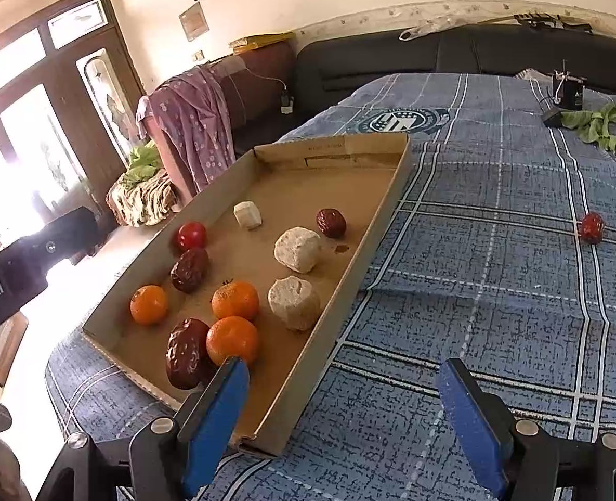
Q1. What's the camera's distance to the surface at (80, 386)?
A. 410 mm B. 200 mm
A1. B

Q2. What's the distance from my viewpoint to the surface at (206, 177)?
A. 872 mm B. 1494 mm C. 2562 mm D. 4393 mm
A2. B

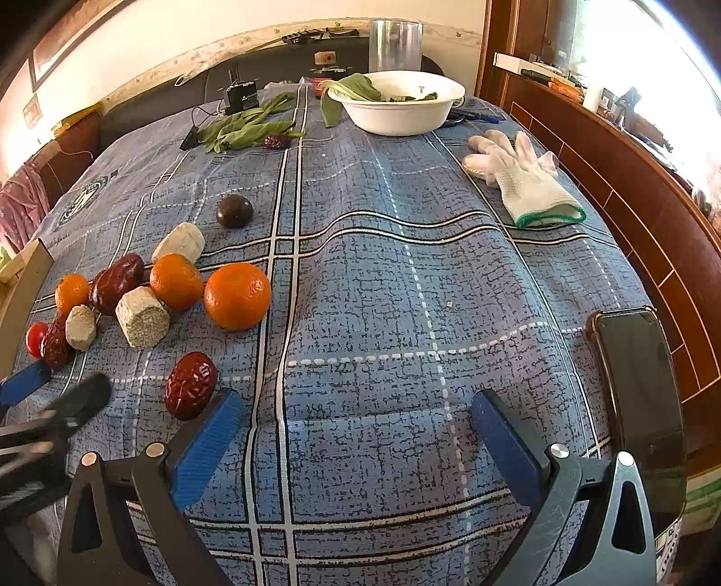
Q3. What's the camera's distance to the surface at (535, 144)?
A. 268 mm B. 556 mm
A3. A

Q4. What's the distance from my viewpoint to the surface at (389, 466)?
A. 169 mm B. 96 mm C. 54 mm
A4. B

